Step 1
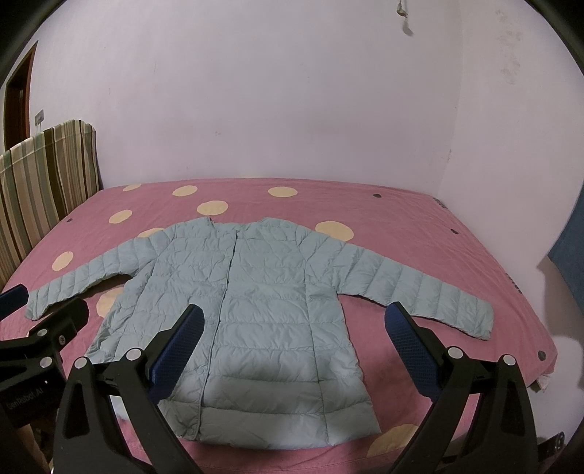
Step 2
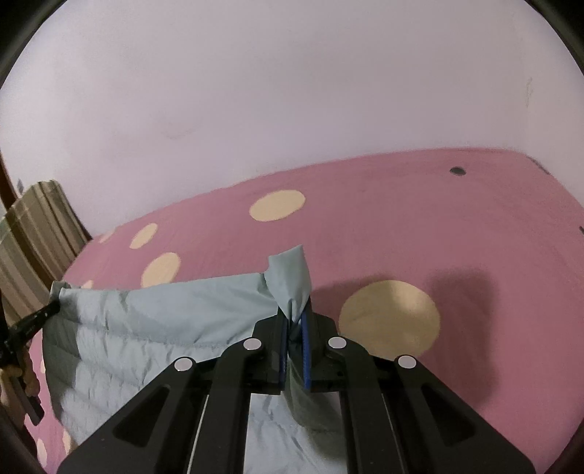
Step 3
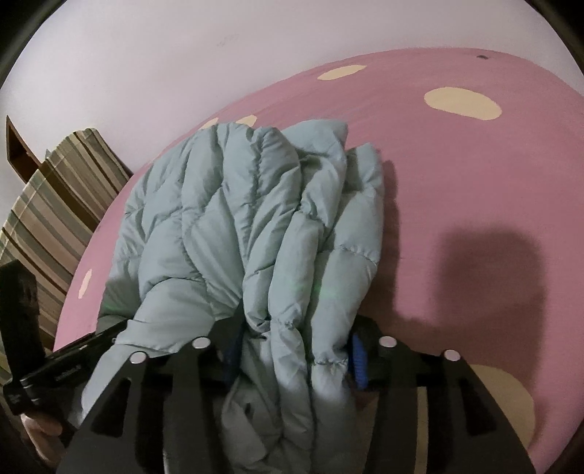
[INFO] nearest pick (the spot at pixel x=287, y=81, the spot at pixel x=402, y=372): spot at pixel x=402, y=372
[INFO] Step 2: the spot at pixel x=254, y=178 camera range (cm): 54.6
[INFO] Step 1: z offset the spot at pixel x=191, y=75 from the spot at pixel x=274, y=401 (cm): 47.1
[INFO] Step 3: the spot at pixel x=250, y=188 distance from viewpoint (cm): 10.9
